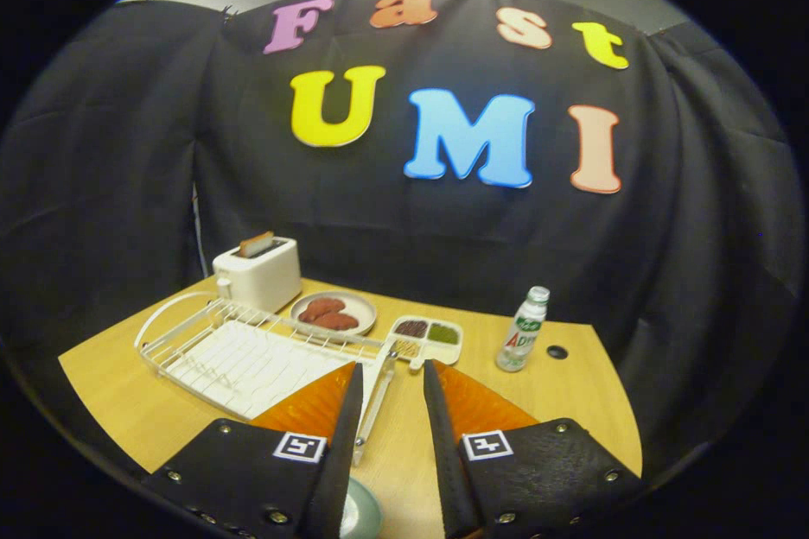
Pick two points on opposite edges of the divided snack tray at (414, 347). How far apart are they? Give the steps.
Real size ≈ 15.5 cm
Opposite edges: (386, 339), (461, 350)
Size in pixels = sqrt((461 - 386)^2 + (350 - 339)^2) = 76 px
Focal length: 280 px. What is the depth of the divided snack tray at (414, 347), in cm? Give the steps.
Distance = focal length * real size / size in pixels = 280 * 15.5 / 76 = 57.1 cm
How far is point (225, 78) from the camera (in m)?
0.756
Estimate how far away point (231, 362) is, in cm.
41.2
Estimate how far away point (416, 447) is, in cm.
30.5
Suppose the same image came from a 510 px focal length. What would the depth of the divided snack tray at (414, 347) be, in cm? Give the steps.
Distance = focal length * real size / size in pixels = 510 * 15.5 / 76 = 104.0 cm
